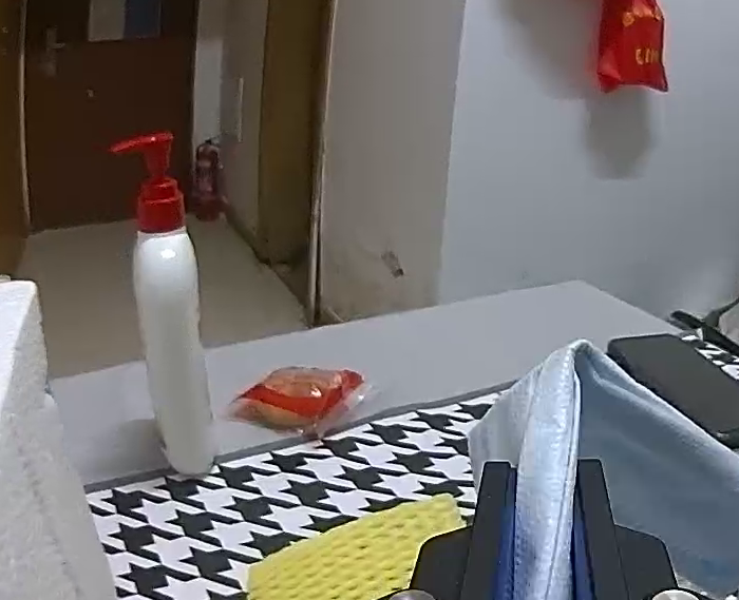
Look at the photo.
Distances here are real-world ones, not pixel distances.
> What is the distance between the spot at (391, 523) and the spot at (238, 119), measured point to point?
10.6ft.
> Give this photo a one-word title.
Tabletop
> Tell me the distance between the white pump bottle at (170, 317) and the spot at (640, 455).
0.9ft.
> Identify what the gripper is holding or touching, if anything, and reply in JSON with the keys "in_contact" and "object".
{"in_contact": true, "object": "light blue cloth"}
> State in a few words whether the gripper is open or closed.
Closed on an object
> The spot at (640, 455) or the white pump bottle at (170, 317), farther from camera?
The white pump bottle.
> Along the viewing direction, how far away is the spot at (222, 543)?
1.1ft.
